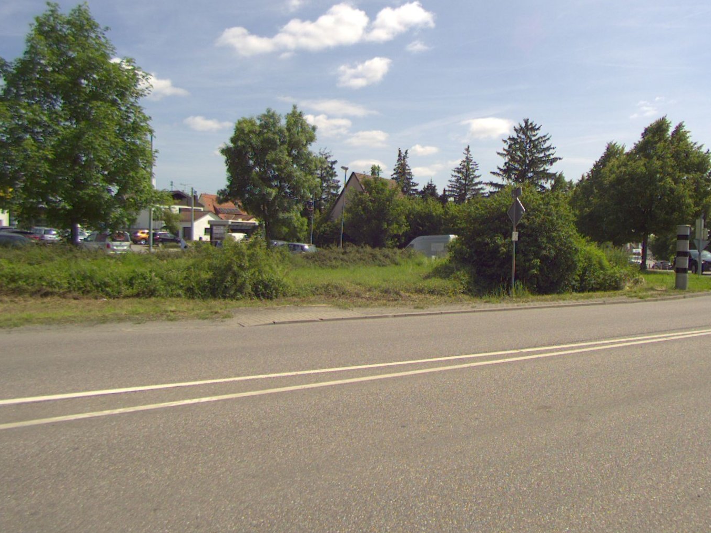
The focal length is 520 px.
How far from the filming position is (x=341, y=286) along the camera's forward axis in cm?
1749

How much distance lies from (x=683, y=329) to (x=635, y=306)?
12.4 feet

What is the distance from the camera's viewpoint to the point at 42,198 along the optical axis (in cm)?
1836

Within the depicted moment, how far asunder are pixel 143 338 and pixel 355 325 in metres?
3.60

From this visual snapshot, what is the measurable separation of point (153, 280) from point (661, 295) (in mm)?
15519

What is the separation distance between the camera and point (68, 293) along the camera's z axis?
13690 mm

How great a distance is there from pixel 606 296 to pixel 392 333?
919cm

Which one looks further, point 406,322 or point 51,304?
point 51,304

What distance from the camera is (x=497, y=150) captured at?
67760mm

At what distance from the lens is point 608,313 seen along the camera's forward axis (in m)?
11.7

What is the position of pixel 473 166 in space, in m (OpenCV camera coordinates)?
(16.45, -13.35, 71.27)

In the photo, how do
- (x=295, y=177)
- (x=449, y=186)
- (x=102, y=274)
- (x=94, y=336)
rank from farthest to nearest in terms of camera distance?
(x=449, y=186) > (x=295, y=177) > (x=102, y=274) > (x=94, y=336)

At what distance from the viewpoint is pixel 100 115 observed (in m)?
18.0

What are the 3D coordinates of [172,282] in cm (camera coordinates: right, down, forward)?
(-513, 43, 1478)

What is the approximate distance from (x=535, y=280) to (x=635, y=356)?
14.9m

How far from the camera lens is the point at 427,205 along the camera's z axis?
51.1 meters

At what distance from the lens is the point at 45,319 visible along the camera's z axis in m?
9.63

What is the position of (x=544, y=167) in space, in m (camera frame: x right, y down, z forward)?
(24.60, -12.28, 66.04)

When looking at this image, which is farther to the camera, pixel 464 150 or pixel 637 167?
pixel 464 150

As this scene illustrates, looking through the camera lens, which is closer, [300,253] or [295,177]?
[295,177]

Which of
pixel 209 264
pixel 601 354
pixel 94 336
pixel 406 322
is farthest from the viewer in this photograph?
pixel 209 264

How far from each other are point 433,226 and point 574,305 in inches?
1479

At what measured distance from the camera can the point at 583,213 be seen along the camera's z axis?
3777 cm
